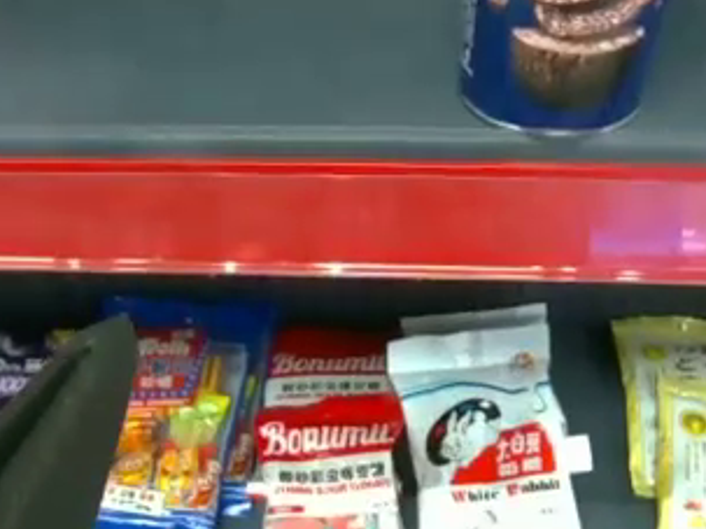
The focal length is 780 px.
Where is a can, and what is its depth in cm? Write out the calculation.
Pixel: (565, 3)
Edges: (464, 41), (653, 41)
Apparent size = 653 − 464 = 189 px
True size ≈ 6.0 cm
Depth = focal length × true size ÷ apparent size = 780 × 6.0 ÷ 189 = 24.8 cm
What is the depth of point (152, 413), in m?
0.673
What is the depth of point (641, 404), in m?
0.679
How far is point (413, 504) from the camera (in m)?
0.630
